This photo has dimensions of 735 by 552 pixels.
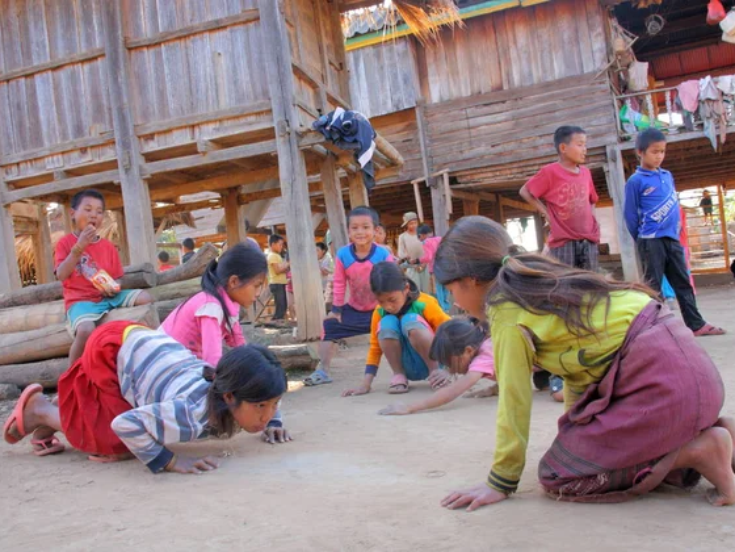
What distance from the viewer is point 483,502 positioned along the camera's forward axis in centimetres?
193

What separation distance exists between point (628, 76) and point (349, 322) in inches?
401

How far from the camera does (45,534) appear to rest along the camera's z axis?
204 centimetres

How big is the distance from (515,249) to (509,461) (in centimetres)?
67

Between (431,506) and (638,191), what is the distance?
4135 millimetres

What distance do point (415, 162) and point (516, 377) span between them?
429 inches

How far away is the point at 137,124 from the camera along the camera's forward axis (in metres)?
7.20

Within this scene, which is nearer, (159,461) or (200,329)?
(159,461)

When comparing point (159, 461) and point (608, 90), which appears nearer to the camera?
point (159, 461)

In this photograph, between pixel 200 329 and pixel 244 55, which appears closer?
pixel 200 329

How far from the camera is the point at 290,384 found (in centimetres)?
519

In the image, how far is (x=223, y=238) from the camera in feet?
58.6

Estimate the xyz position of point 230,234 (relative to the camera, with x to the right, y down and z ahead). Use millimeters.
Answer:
(-2027, -611, 9657)

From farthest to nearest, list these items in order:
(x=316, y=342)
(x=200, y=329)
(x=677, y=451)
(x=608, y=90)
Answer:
(x=608, y=90) > (x=316, y=342) > (x=200, y=329) > (x=677, y=451)

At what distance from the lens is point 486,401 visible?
3.83m

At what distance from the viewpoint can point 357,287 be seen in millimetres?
5110

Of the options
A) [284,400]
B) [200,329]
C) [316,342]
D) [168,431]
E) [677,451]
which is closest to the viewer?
[677,451]

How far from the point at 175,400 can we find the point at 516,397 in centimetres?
142

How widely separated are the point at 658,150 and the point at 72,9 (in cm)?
640

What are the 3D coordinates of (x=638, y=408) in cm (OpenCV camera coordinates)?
(76, 37, 183)

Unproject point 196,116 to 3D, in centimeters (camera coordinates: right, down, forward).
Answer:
(-181, -169, 693)

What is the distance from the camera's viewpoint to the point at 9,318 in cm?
582

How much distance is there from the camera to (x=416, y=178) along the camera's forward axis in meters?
12.6
